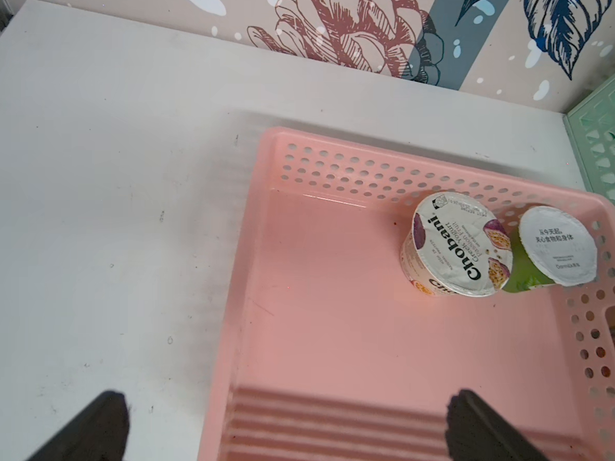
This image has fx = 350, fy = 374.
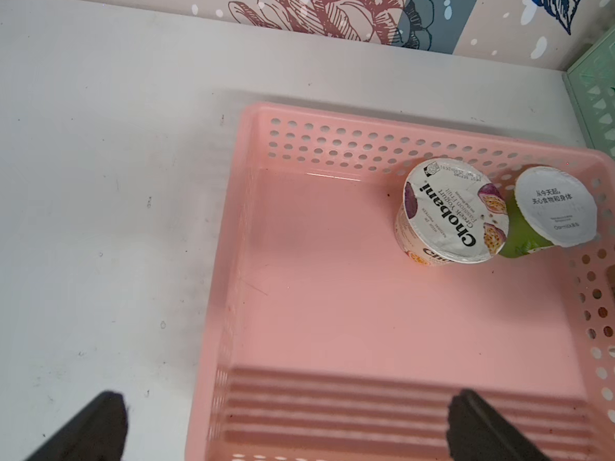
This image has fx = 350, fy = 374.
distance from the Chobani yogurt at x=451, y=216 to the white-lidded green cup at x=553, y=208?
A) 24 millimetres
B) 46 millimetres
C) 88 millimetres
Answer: C
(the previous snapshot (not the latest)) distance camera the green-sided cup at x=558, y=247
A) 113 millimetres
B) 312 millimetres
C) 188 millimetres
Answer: B
